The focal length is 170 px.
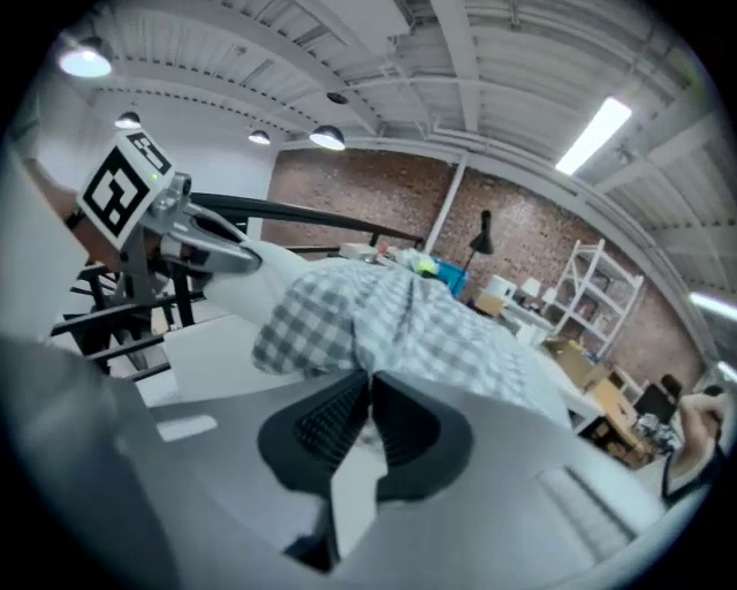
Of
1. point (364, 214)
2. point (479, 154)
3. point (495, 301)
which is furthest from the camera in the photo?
point (364, 214)

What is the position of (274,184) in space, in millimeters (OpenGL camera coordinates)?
(-3209, 3445, -4893)

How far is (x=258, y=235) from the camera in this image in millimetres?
5710

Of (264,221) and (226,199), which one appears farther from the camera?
(264,221)

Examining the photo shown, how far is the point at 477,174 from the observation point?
2.209m

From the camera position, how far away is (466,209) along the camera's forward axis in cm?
241.3

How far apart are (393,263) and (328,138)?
7.579 ft

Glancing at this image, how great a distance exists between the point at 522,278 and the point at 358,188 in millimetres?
3417

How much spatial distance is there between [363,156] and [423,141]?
1273 mm

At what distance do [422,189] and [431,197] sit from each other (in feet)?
0.740

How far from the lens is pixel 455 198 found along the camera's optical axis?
2.470 meters

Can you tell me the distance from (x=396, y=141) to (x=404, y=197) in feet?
3.541

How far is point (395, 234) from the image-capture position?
73.57 inches

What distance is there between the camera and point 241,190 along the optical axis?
432.0cm

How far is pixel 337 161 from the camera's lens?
11.429 feet

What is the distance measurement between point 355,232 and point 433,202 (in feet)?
5.489

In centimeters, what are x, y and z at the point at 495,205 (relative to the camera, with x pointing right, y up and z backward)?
(191.4, 125.7, -217.6)

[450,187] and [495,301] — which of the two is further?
[450,187]

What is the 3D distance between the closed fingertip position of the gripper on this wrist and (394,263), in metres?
0.787

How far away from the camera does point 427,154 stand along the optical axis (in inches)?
98.07

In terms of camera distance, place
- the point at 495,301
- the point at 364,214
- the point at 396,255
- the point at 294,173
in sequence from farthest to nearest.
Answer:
the point at 294,173 → the point at 364,214 → the point at 396,255 → the point at 495,301

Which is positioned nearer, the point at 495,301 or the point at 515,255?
the point at 495,301

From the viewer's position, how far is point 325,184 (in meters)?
3.774

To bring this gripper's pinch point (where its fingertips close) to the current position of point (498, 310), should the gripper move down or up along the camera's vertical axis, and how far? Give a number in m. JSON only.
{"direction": "down", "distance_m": 0.050}

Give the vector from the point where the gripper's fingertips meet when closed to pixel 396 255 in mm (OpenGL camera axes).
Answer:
(152, 234, -840)

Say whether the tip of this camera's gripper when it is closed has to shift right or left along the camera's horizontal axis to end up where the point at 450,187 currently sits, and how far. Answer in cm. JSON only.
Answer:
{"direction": "right", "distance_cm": 126.2}

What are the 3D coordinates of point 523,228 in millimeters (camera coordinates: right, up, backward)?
(2282, 882, -2026)
